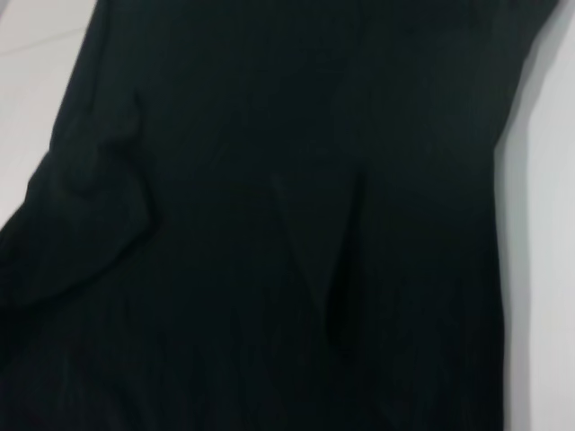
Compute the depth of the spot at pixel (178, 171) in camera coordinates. 428 millimetres
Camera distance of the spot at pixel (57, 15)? 718 millimetres
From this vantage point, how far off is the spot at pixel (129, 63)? 547 millimetres
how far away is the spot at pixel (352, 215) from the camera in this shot 321 millimetres
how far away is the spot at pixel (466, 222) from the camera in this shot 285 millimetres
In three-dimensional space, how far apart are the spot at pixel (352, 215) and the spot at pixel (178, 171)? 168 millimetres
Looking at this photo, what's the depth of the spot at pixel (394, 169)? 318 millimetres
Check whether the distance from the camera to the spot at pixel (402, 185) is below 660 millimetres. Yes
